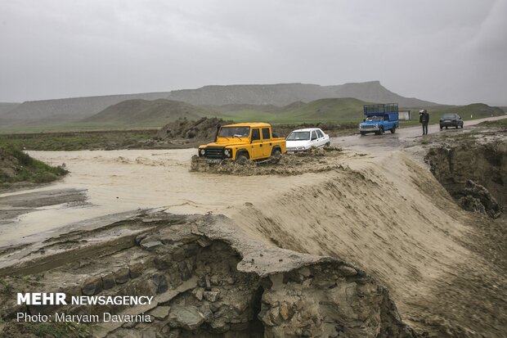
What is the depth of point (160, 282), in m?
5.871
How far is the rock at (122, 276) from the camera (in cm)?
557.4
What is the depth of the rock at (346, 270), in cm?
614.5
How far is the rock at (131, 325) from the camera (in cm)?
510.9
